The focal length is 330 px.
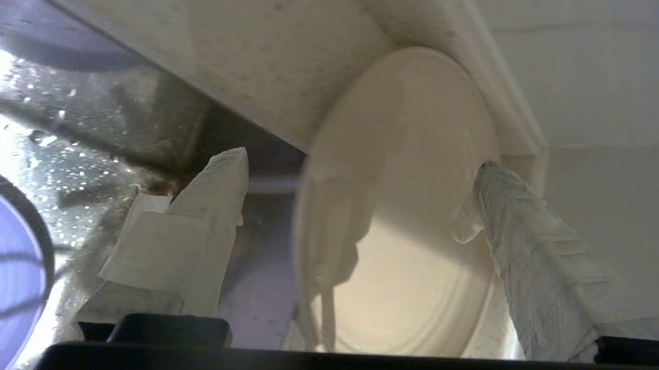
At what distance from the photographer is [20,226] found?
0.246 metres

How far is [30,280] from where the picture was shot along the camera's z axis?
9.77 inches

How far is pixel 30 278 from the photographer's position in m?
0.248

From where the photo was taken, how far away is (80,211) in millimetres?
278

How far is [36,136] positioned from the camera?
264 millimetres

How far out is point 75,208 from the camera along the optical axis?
0.276m
